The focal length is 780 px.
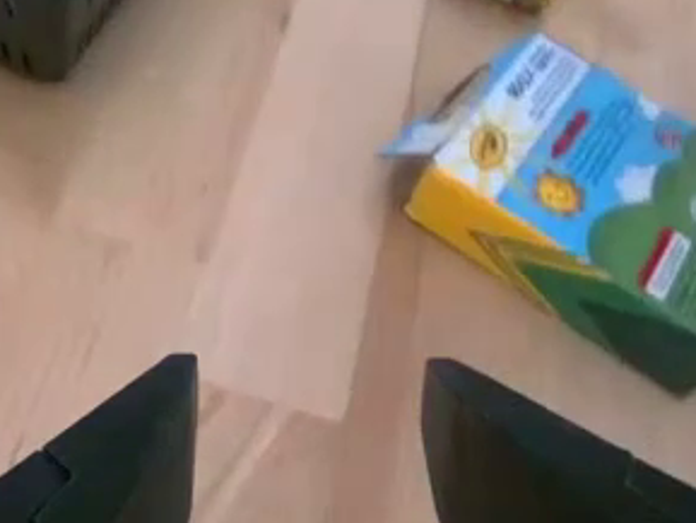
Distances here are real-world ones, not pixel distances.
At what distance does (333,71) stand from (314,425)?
124 mm

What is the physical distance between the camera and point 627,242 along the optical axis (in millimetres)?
221

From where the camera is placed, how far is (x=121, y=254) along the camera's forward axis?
8.34 inches

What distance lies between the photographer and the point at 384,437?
205 mm

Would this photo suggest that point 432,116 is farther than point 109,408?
Yes

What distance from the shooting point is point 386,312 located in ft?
0.735

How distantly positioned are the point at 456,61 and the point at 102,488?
24.1 cm

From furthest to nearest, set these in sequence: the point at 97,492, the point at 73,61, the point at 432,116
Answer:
the point at 432,116, the point at 73,61, the point at 97,492

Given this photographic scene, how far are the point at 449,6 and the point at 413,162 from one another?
78mm

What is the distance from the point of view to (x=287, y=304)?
0.713ft

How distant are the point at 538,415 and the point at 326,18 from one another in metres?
0.217

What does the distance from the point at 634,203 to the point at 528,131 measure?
35 millimetres

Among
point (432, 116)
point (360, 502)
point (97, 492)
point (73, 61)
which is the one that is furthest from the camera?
point (432, 116)

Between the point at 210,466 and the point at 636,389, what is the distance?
123 millimetres

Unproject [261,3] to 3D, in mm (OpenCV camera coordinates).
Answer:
(-31, -91, 273)

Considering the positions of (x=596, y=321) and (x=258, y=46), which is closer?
(x=596, y=321)

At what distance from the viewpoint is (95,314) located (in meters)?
0.201

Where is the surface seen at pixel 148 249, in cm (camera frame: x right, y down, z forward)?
(-5.6, -0.3, 21.5)

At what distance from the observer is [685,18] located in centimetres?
32.7

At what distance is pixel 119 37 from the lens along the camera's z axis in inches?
9.83

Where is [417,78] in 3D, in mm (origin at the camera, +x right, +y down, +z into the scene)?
(23, -63, 273)

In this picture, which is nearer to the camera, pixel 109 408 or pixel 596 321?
pixel 109 408

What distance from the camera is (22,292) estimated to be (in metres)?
0.199
